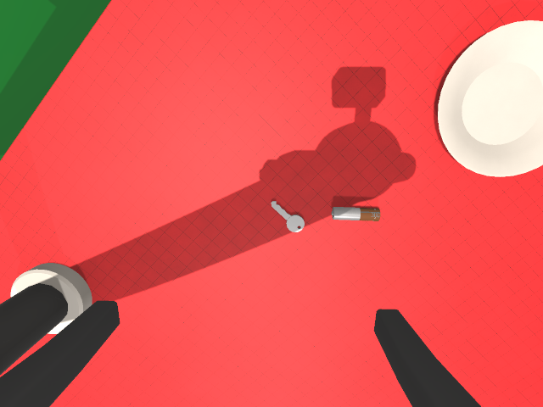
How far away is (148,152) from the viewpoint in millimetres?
315

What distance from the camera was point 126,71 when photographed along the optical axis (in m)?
0.30

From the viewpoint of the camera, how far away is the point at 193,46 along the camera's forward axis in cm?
28.7

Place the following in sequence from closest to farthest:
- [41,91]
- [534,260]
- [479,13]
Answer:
[479,13] → [534,260] → [41,91]

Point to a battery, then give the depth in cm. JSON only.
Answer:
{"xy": [355, 214], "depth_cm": 30.9}

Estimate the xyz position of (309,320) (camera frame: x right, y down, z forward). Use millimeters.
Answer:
(48, 147, 360)

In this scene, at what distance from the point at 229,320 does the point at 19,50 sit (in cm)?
60.4

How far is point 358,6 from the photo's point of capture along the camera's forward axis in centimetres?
27.3

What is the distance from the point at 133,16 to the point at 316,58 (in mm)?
186

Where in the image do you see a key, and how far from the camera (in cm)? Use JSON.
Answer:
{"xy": [290, 219], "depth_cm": 32.4}

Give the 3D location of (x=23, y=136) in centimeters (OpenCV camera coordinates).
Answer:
(-27.5, -7.4, 31.7)

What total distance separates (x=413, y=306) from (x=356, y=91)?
0.858ft

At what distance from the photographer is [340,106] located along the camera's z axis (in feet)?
0.97

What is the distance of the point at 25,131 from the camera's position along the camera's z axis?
1.034 feet

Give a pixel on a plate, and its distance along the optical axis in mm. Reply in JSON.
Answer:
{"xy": [496, 102], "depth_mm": 285}

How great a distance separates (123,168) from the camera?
0.32 m

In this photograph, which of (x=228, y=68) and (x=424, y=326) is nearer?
(x=228, y=68)

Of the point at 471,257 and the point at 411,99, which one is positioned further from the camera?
the point at 471,257

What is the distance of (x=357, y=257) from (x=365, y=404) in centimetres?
21.9

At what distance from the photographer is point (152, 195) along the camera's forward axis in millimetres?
327
